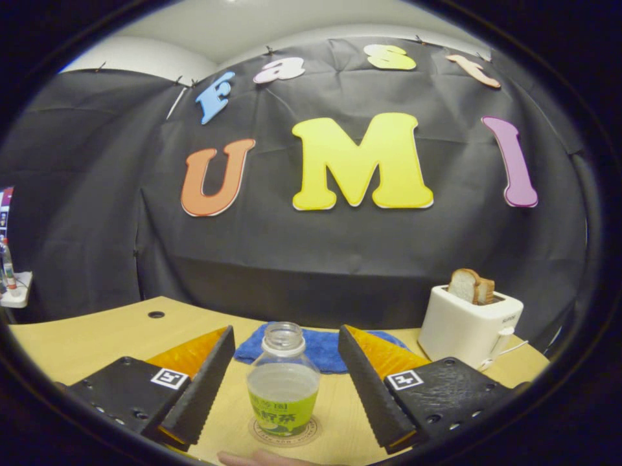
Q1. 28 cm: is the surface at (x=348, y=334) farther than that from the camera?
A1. No.

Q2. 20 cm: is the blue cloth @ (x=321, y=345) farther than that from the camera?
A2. Yes.

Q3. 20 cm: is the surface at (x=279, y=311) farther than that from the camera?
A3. Yes.

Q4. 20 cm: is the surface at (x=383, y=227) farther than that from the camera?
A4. Yes.

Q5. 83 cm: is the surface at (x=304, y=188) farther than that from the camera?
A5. No.

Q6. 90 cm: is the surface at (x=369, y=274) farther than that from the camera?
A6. No.

